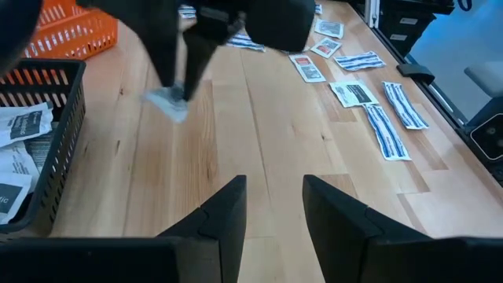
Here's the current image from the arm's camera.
1. How far to the left or right of where the gripper is pointing is the black basket at 44,79 (millimetres)? Just the number. Use signs: + is right.
-201
2. How distant is the thin white packet strip at 413,121 from the gripper fingertips (millimetres)? Just the number.
308
3. Along the approach axis only, how far from the fingertips to the black basket at 44,79 (millimetres)? Just the number.
139
4. In the tool frame, what's the up-or-down component of the offset to the black basket at 44,79 from the tool axis (millimetres)? Just the number. Use signs: + is up.
+32
